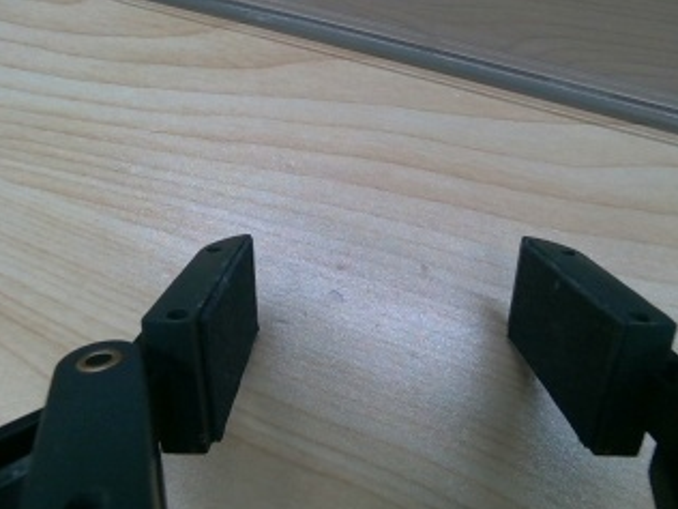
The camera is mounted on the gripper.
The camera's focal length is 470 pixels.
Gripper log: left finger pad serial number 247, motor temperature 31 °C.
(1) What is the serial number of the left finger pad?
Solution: Serial number 247
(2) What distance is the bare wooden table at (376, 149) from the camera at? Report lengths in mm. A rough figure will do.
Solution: It's 136 mm away.
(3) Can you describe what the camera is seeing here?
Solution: The camera looks down past two gripper fingers, which are spread apart, at a pale surface with a wood-grain pattern. Nothing is held between the fingers. A grey strip runs along the far edge, with a brownish-grey area beyond it.
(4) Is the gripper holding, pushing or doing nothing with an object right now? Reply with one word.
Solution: Nothing
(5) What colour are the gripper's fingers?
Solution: The gripper's fingers are black.
